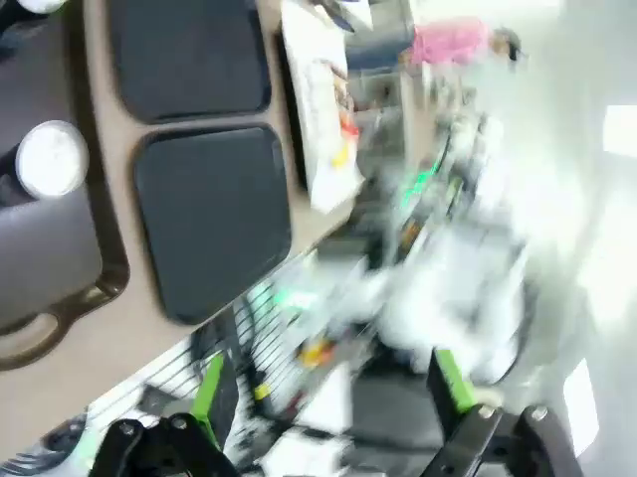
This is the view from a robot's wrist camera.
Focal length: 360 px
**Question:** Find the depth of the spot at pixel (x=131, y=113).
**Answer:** About 0.370 meters

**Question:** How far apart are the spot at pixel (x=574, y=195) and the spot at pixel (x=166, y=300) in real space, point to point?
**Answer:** About 3.762 meters

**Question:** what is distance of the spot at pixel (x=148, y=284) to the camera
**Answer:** About 0.411 meters

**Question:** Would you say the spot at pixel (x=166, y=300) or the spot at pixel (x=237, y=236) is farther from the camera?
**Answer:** The spot at pixel (x=237, y=236)

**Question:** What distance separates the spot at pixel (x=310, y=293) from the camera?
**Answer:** About 1.126 meters

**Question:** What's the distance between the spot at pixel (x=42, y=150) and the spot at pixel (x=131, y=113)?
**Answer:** About 0.221 meters

